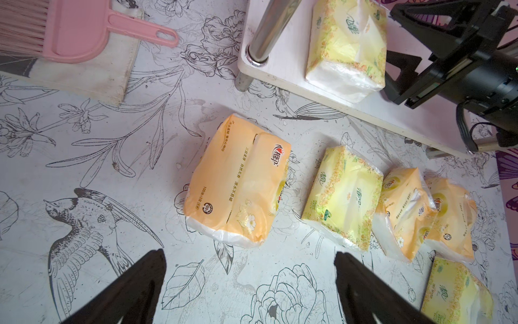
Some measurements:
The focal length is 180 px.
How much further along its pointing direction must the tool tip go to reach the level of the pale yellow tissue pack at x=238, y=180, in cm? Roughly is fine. 11 centimeters
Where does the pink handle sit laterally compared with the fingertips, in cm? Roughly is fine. Left: 15 centimeters
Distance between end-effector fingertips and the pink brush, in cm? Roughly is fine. 30 centimeters
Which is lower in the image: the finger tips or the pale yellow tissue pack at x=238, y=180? The finger tips
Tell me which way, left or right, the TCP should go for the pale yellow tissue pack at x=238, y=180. Left
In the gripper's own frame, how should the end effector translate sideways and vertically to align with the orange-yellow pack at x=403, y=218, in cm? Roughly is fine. Right: 25 centimeters, down: 13 centimeters
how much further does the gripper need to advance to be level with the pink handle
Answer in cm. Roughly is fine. 22 centimeters
